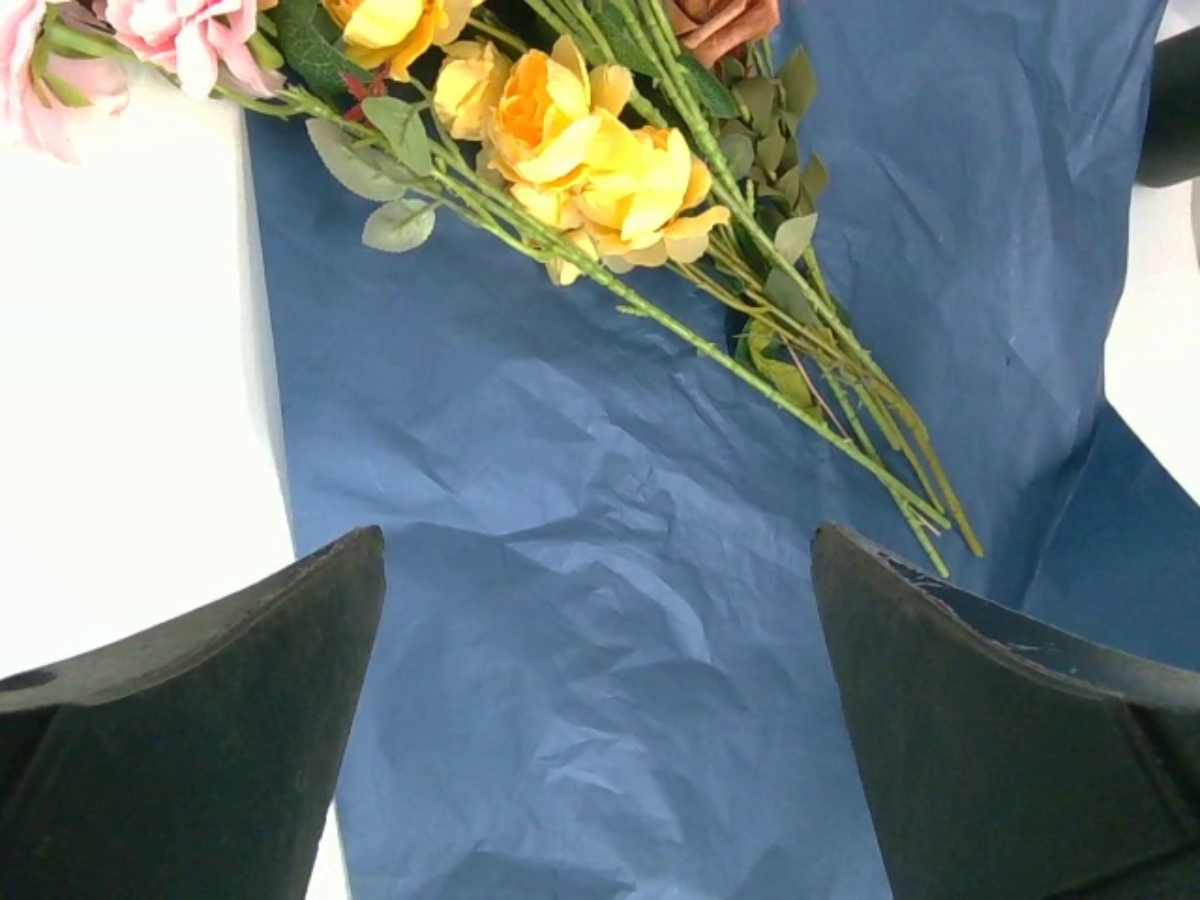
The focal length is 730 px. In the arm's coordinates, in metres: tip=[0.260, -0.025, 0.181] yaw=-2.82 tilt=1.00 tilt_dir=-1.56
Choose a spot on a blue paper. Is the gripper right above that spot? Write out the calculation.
Blue paper: pixel (602, 713)
Going straight down, the gripper lands at: (430, 518)
Error right in the picture ≈ 0.077 m
Error up in the picture ≈ -0.089 m
Picture right, in the arm's axes = (cos(yaw), sin(yaw)) = (cos(-2.82), sin(-2.82)) = (-0.949, -0.316)
Picture up, in the arm's axes = (-sin(yaw), cos(yaw)) = (0.316, -0.949)
Move = error right · picture right + error up · picture up = 0.077 · (-0.949, -0.316) + (-0.089) · (0.316, -0.949) = (-0.101, 0.060) m
Goal = tip + move = (0.260, -0.025) + (-0.101, 0.060) = (0.159, 0.035) m
Length of the move = √((-0.101)² + 0.060²) = 0.117 m
Lined up (within 0.02 m)? 0.117 ≥ 0.02, so no
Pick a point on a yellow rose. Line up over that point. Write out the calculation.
Yellow rose: pixel (473, 75)
Going straight down, the gripper lands at: (430, 518)
Error right in the picture ≈ 0.007 m
Error up in the picture ≈ 0.162 m
Picture right, in the arm's axes = (cos(yaw), sin(yaw)) = (cos(-2.82), sin(-2.82)) = (-0.949, -0.316)
Picture up, in the arm's axes = (-sin(yaw), cos(yaw)) = (0.316, -0.949)
Move = error right · picture right + error up · picture up = 0.007 · (-0.949, -0.316) + 0.162 · (0.316, -0.949) = (0.045, -0.156) m
Goal = tip + move = (0.260, -0.025) + (0.045, -0.156) = (0.305, -0.181) m
Length of the move = √(0.045² + (-0.156)²) = 0.162 m
Lined up already (within 0.02 m)? 0.162 ≥ 0.02, so no
